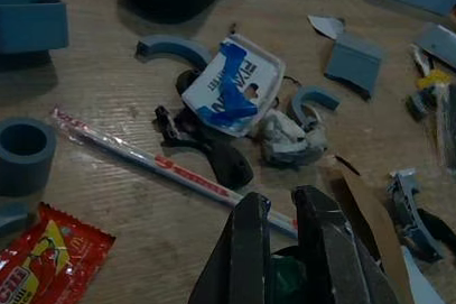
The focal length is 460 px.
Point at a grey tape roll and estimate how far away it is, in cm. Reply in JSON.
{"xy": [21, 143], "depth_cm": 21.2}
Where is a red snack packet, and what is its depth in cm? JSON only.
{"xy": [40, 274], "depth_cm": 18.8}
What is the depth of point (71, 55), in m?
0.296
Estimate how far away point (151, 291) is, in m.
0.207
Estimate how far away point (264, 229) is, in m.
0.091
